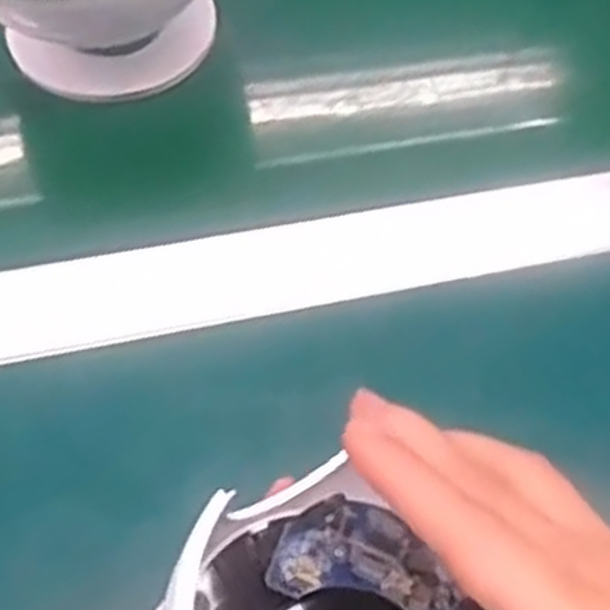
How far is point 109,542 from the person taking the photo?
14.42 inches

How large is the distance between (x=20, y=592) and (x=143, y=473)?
0.05 metres

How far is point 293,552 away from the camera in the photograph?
0.878 feet

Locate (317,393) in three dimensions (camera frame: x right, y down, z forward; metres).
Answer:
(0.006, 0.034, 0.389)

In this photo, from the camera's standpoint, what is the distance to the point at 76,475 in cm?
37.7

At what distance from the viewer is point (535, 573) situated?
0.710ft

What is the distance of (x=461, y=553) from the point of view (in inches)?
8.67

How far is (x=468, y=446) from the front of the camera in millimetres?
269

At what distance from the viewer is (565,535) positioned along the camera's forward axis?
9.29 inches

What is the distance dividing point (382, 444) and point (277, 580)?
0.05m

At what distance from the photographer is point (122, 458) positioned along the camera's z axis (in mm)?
378

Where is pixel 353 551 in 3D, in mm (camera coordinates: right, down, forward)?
(14, 67, 274)

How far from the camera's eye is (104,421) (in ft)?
1.25

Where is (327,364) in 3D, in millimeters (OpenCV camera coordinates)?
(10, 23, 394)
